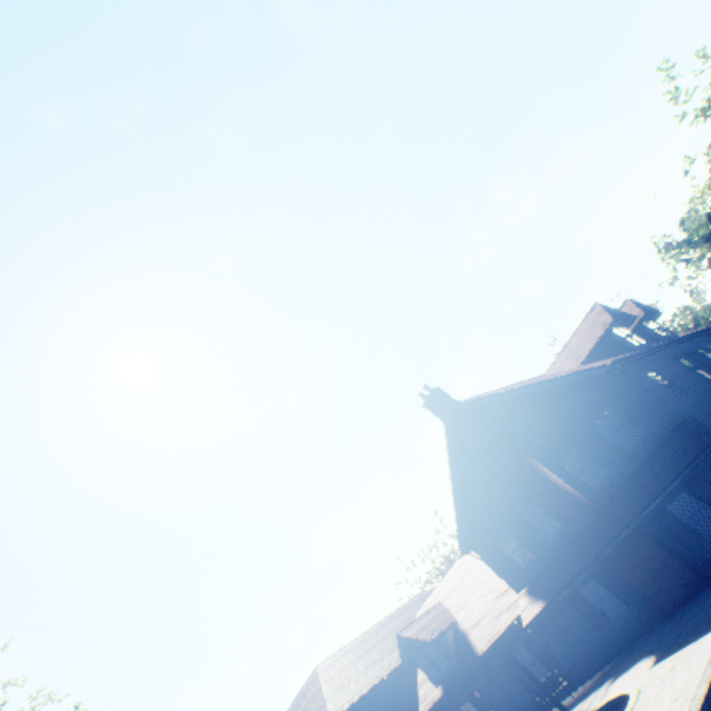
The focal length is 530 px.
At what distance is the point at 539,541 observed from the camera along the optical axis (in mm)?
23098

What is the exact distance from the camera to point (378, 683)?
3579 centimetres

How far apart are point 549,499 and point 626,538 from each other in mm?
2874

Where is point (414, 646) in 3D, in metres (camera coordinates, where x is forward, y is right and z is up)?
(28.06, 3.16, -15.90)

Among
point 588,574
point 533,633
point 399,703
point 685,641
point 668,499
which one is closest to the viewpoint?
point 685,641

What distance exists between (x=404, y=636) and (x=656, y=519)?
46.6 ft

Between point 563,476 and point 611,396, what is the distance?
372cm

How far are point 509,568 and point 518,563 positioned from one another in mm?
492

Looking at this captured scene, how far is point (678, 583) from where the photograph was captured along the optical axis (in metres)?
19.5

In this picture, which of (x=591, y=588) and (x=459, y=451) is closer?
(x=591, y=588)

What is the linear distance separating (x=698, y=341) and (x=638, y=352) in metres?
11.2

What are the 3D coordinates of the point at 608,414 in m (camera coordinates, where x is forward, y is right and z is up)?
(26.93, 11.77, -3.01)

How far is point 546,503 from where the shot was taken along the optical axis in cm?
2217

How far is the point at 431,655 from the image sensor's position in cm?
2902

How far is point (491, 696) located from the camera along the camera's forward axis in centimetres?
2514

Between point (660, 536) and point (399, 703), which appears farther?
point (399, 703)

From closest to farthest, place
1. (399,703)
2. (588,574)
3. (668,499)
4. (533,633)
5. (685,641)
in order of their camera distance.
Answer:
(685,641)
(668,499)
(588,574)
(533,633)
(399,703)

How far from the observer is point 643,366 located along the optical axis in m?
23.3

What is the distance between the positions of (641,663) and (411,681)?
2919 centimetres

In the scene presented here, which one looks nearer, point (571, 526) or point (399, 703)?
point (571, 526)

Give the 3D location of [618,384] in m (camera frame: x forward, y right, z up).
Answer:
(20.85, 9.39, -1.22)

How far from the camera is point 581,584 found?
22.1 meters

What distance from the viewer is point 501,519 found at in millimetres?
24100
